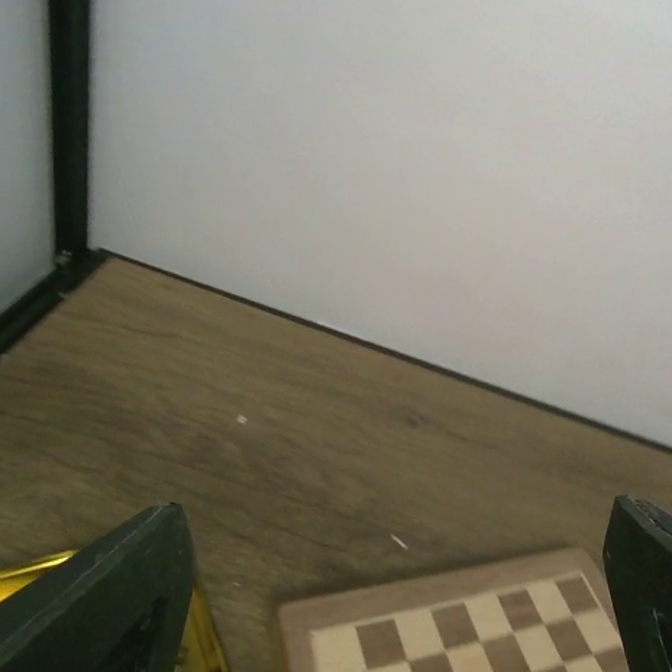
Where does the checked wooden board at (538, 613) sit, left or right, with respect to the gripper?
Right.
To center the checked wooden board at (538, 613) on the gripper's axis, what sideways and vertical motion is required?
Right: 11.2 centimetres, down: 32.5 centimetres.
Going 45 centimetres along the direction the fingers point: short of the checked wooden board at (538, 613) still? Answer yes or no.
no
